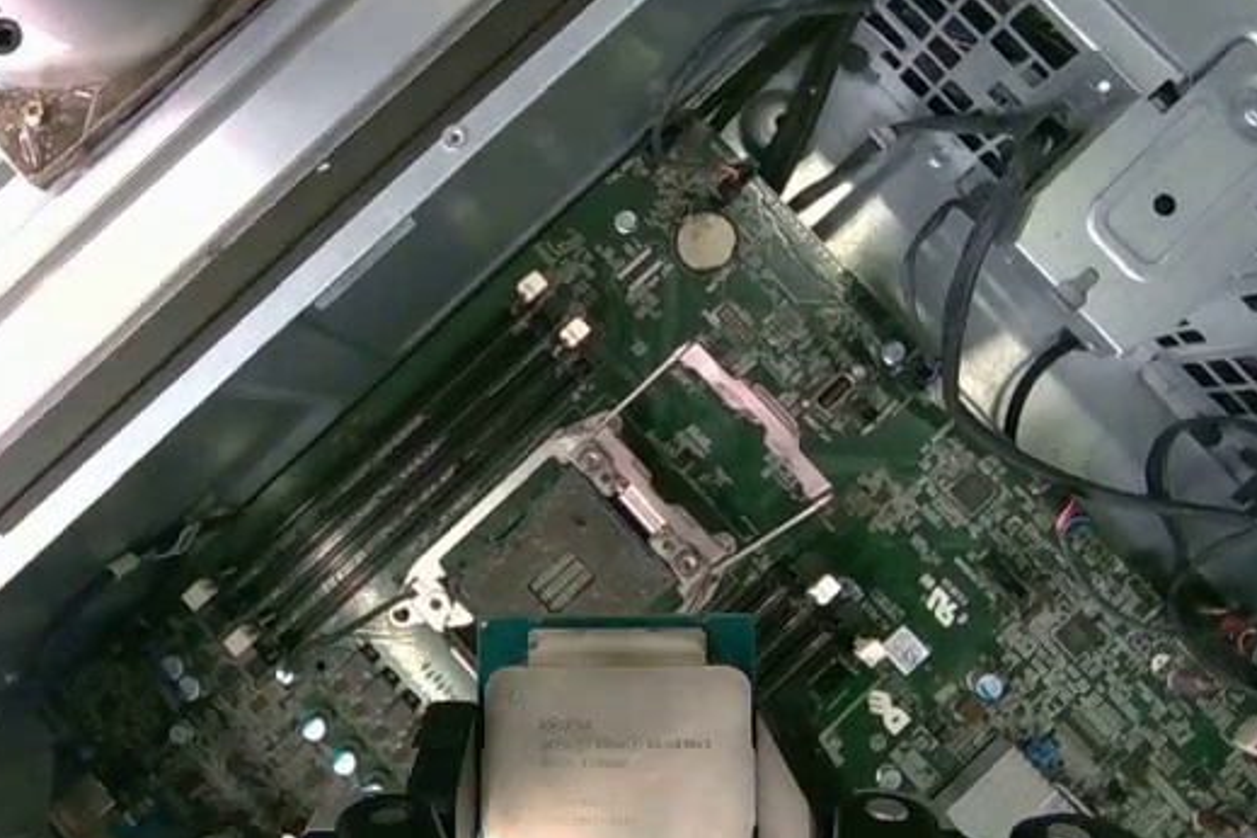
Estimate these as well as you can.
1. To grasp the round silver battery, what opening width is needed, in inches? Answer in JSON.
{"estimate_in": 0.8}
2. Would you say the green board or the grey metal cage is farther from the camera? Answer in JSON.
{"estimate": "green board"}
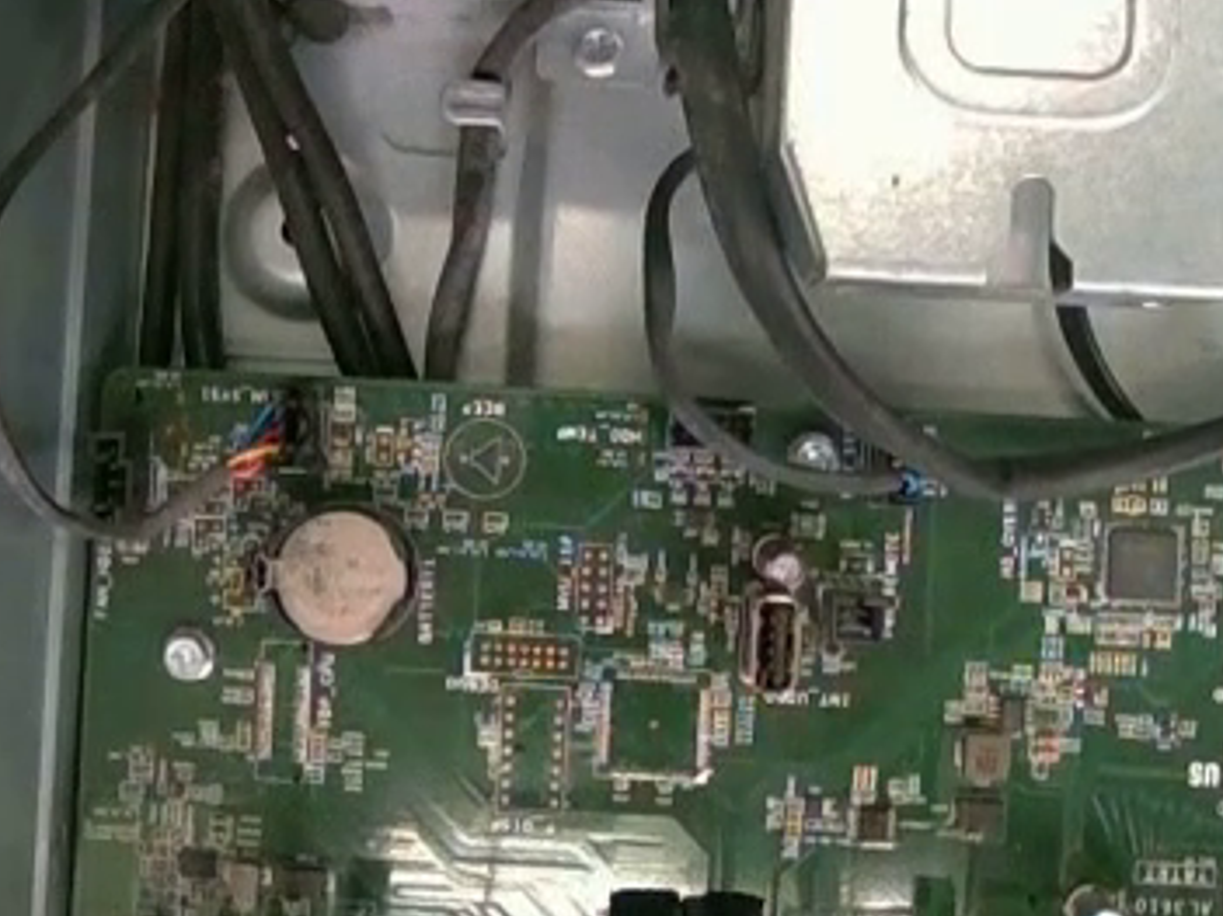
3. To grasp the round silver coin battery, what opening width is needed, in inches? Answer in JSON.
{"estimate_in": 0.9}
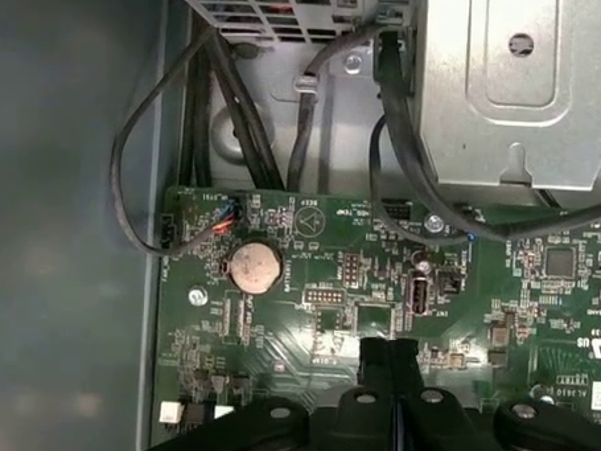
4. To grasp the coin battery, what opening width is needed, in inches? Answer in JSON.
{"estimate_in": 0.8}
